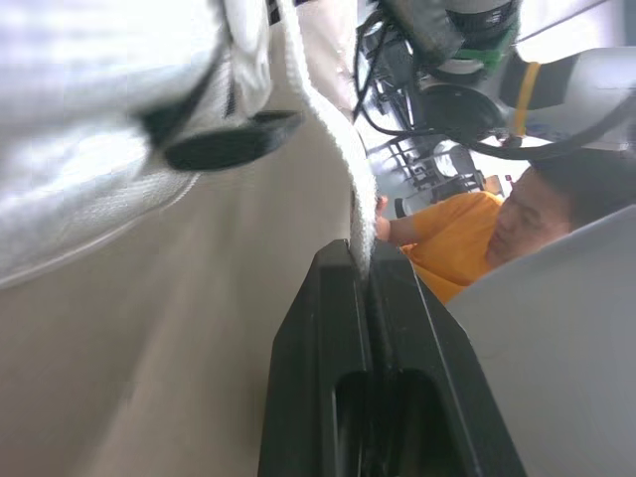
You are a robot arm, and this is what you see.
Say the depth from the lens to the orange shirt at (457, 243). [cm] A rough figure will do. 99 cm
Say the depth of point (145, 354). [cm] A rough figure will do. 10 cm
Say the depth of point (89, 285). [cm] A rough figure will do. 10 cm
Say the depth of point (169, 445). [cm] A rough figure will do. 10 cm
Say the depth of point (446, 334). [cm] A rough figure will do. 6 cm
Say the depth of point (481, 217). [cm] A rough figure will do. 98 cm
